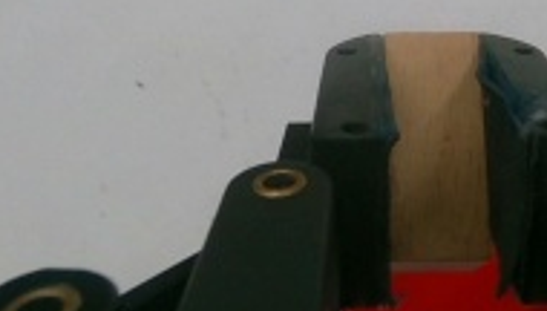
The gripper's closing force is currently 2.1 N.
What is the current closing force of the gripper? 2.1 N
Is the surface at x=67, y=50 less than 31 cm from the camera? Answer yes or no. Yes
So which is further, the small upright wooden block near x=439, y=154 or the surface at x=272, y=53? The surface at x=272, y=53 is further away.
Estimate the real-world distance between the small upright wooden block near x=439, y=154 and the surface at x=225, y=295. Roughly 5.0 cm.
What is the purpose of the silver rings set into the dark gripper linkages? The rings set into the dark gripper linkages are brass-coloured, not silver.
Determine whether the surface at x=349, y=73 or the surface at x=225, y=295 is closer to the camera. The surface at x=225, y=295 is nearer.
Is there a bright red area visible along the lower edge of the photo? Yes, a bright red area is visible along the lower edge of the photo.
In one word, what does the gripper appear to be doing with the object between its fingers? Grasping
